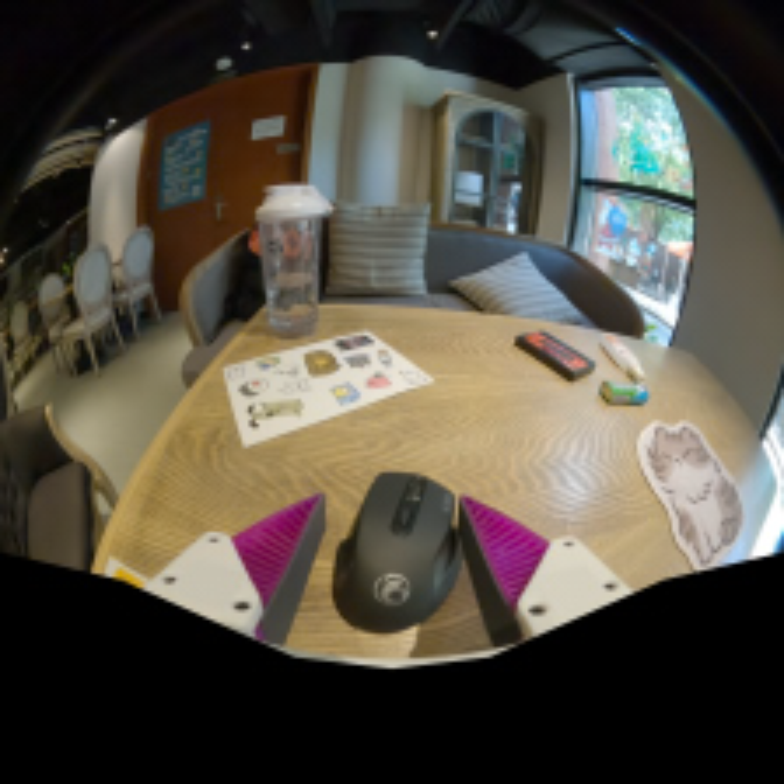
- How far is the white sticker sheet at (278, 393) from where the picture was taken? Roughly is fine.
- 324 millimetres
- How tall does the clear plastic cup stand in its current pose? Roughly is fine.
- 211 millimetres
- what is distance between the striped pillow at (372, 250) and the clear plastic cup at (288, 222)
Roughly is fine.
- 941 millimetres
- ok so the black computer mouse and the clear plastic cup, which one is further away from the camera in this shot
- the clear plastic cup
